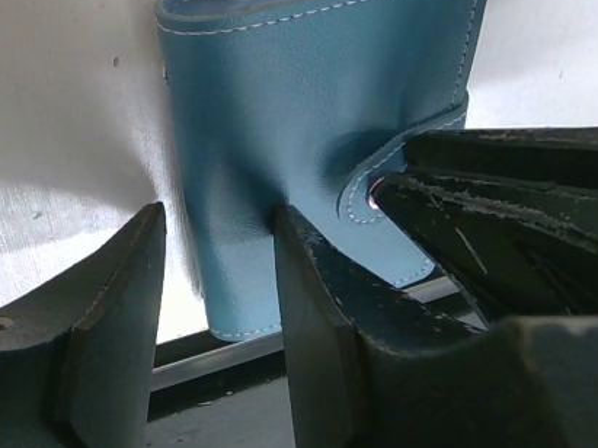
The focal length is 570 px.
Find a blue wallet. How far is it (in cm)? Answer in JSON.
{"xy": [310, 61], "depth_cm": 12.6}
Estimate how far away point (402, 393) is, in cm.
4.9
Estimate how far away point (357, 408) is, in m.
0.061
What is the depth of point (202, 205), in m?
0.144
